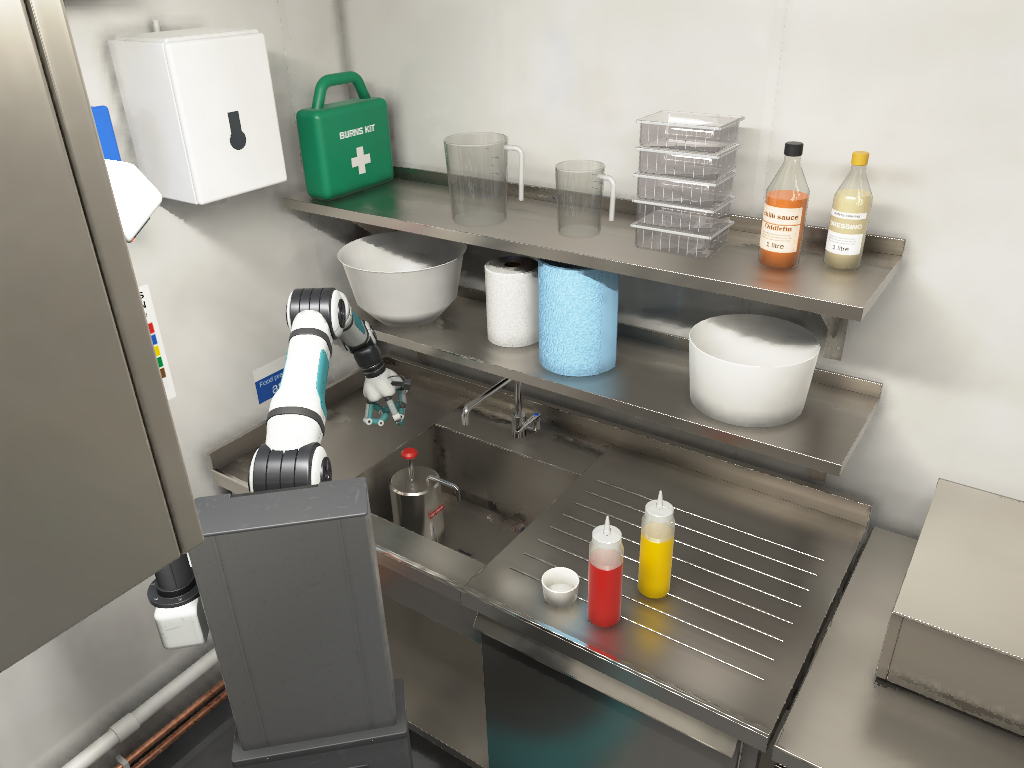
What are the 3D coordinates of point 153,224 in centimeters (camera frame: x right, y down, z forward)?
(-85.4, -38.0, 190.5)

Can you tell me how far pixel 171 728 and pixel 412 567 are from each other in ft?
3.477

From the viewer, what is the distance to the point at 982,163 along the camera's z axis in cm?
148.4

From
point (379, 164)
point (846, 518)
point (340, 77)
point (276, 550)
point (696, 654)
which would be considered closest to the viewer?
point (276, 550)

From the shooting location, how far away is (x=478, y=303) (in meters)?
2.316

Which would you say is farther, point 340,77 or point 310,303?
point 340,77

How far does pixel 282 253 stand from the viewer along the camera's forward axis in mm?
2248

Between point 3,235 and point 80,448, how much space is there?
80mm

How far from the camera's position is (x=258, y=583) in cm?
119.9

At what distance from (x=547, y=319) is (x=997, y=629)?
1.061m

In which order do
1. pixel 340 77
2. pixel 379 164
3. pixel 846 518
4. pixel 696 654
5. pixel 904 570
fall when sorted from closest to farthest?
pixel 696 654, pixel 904 570, pixel 846 518, pixel 340 77, pixel 379 164

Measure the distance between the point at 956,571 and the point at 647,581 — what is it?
576mm

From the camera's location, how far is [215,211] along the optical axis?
2.036 metres

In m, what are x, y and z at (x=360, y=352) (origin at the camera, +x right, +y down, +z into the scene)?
(-0.368, -0.077, 1.943)

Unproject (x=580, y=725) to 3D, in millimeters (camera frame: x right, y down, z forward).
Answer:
(147, 735, 1721)

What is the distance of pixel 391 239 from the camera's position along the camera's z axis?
2.310 metres

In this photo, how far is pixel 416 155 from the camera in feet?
7.392

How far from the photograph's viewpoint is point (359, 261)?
2257 mm

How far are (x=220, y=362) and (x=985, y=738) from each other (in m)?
1.910

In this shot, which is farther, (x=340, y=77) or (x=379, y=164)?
(x=379, y=164)

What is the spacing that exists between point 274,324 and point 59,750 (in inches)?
48.54

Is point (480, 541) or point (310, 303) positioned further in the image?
point (480, 541)

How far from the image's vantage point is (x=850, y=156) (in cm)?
160.9
